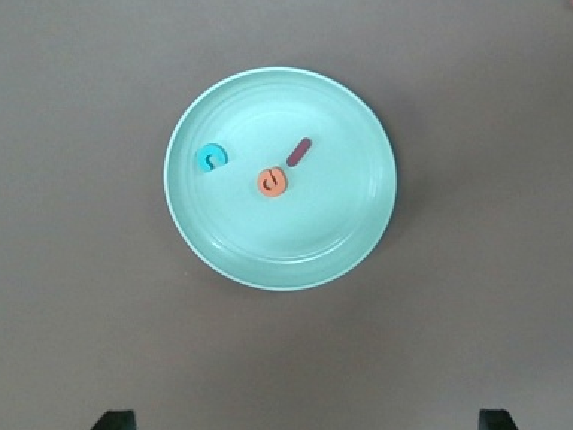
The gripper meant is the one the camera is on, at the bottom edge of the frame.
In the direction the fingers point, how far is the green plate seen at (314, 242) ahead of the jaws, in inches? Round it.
14

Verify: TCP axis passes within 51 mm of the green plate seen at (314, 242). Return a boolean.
true

